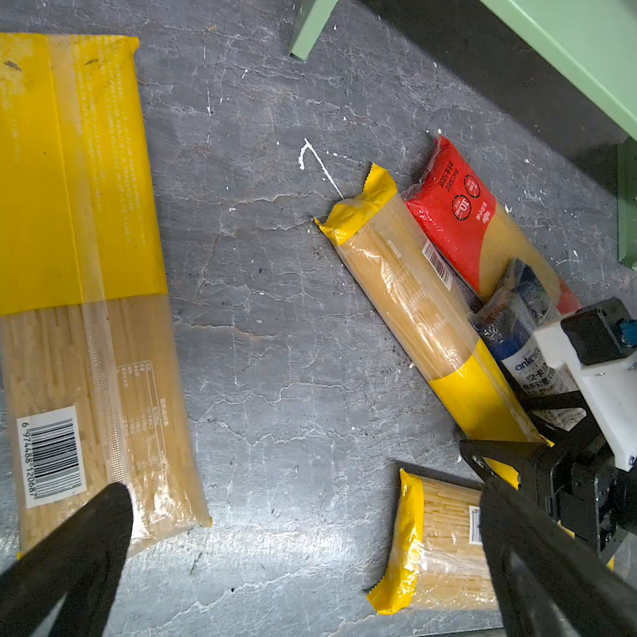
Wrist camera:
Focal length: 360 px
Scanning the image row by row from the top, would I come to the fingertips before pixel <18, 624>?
yes

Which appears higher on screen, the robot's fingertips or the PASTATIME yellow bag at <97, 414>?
the PASTATIME yellow bag at <97, 414>

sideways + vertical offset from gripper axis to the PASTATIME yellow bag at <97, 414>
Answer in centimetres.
left: 10.3 cm, down: 3.9 cm

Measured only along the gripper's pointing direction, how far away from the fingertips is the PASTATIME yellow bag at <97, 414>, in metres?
0.075 m

